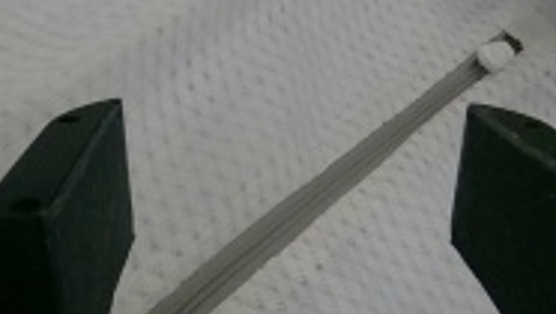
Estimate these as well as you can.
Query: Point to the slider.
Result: x=497, y=52
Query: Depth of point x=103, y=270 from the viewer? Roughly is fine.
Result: 95mm
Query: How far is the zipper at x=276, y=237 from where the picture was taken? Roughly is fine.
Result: 189mm
